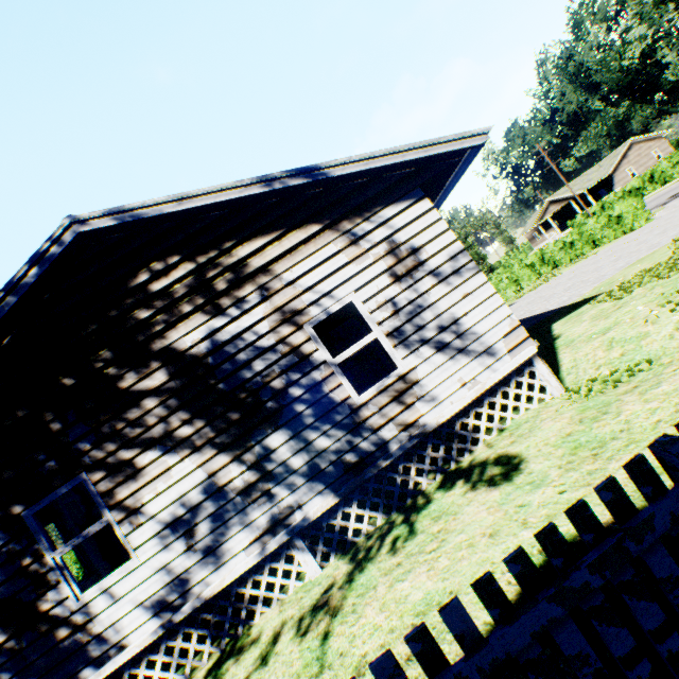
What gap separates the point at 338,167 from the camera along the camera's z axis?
5461 mm

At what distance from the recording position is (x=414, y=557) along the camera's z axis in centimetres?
414

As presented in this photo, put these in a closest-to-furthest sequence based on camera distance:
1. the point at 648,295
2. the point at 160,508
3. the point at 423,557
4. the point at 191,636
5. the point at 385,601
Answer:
the point at 385,601 < the point at 423,557 < the point at 160,508 < the point at 191,636 < the point at 648,295

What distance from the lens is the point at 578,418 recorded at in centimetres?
466

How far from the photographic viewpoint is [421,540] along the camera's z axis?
4.36 metres

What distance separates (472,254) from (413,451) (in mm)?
65803

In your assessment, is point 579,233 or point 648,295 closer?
point 648,295

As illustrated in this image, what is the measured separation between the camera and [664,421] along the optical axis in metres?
3.74

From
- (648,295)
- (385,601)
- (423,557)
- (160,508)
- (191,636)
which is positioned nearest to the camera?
(385,601)

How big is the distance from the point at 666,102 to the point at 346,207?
3948 inches

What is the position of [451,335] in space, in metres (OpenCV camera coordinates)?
(1.91, -0.06, 5.78)

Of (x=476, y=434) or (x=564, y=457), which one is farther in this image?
(x=476, y=434)

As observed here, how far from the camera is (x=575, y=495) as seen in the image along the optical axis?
11.7ft

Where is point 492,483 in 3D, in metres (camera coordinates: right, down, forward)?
(2.05, 1.92, 4.54)

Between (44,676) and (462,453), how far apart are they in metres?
6.96

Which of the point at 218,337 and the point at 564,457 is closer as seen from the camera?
the point at 564,457

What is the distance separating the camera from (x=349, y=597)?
4.23m

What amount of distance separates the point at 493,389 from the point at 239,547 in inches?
189

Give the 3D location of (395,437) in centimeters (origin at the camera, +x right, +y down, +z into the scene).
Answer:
(90, 159, 552)

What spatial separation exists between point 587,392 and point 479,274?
253 centimetres

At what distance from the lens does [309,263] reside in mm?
5777

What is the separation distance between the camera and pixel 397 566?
4.20 metres

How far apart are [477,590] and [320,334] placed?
514 inches
